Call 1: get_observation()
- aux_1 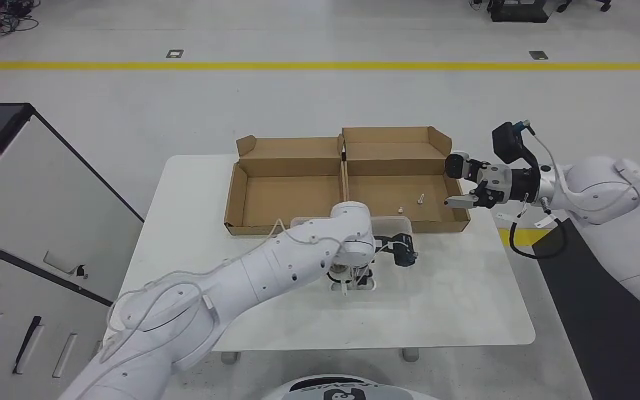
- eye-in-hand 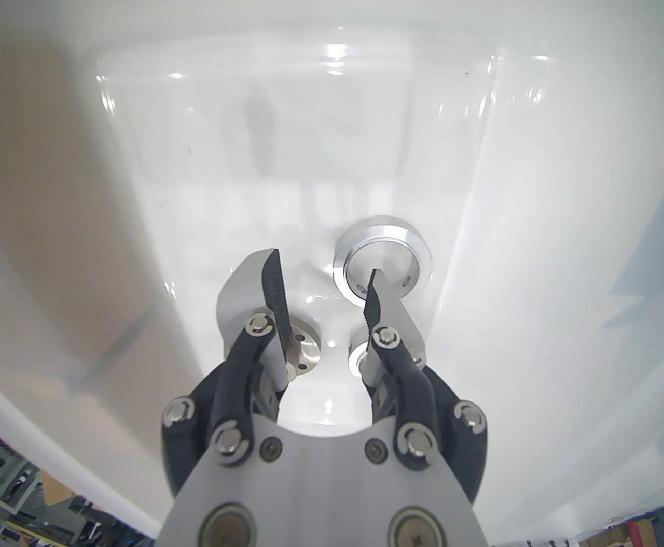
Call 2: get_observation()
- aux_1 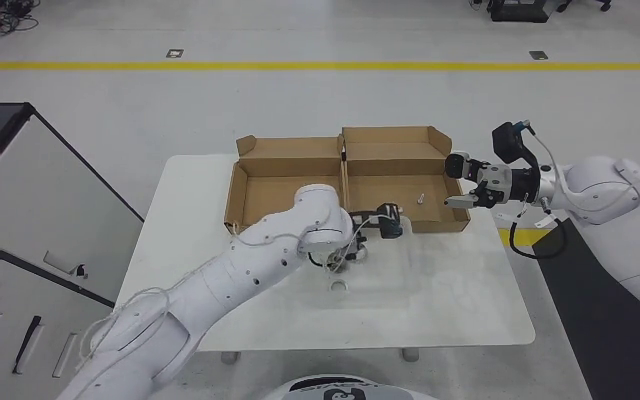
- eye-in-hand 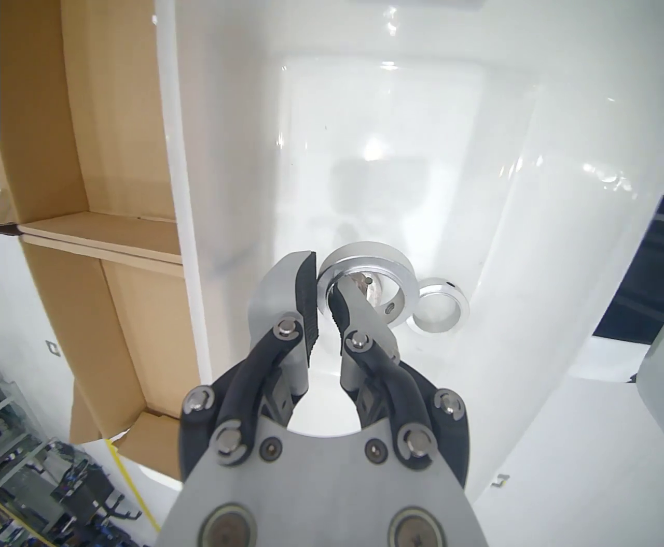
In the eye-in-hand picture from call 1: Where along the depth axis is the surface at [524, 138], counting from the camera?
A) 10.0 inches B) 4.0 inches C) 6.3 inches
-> B
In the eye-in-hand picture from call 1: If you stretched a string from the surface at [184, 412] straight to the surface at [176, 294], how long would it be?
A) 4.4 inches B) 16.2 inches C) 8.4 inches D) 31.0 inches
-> A
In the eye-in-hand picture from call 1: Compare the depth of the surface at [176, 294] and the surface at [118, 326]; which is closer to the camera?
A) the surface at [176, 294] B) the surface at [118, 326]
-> B
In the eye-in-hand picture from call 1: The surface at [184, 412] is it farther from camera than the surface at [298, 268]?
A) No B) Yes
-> A
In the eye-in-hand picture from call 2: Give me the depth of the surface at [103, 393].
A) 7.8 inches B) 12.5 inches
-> B
